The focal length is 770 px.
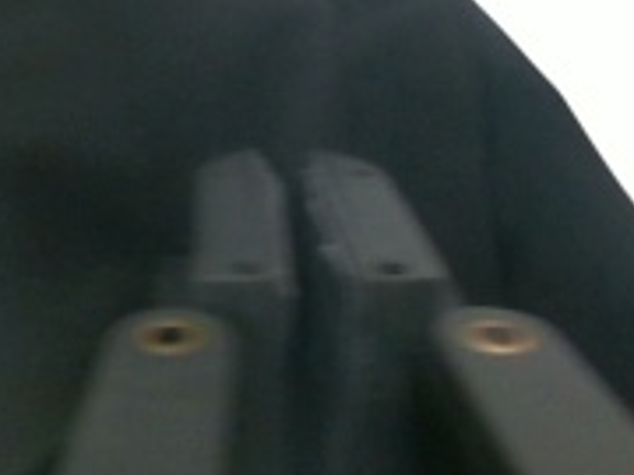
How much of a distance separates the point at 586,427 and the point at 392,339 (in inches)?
0.79

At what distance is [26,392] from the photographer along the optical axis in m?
0.096

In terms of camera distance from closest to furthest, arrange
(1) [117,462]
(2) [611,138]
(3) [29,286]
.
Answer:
(1) [117,462], (3) [29,286], (2) [611,138]

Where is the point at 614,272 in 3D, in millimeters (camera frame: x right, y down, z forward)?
(36, 4, 100)

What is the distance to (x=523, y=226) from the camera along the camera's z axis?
0.338 ft

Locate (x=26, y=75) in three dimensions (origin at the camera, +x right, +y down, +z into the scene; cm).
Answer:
(-5.1, -2.8, 12.8)

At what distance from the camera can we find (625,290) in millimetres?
99

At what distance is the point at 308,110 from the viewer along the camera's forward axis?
11.9 cm

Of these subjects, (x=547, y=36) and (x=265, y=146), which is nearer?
(x=265, y=146)

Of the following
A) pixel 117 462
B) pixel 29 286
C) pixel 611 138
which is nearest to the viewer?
pixel 117 462

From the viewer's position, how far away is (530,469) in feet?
0.188

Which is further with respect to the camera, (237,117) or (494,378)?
(237,117)

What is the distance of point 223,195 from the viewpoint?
0.092 m

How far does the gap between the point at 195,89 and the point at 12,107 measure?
0.103ft

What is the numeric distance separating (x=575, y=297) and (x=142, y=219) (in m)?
0.060

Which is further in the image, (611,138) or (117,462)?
(611,138)

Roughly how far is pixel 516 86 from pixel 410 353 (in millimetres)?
53

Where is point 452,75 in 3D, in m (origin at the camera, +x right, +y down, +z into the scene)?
(0.020, -0.024, 0.117)

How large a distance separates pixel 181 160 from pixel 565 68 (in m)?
0.078

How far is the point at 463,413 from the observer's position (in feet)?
0.219

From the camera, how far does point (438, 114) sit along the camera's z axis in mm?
114

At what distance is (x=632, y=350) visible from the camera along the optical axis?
0.096m
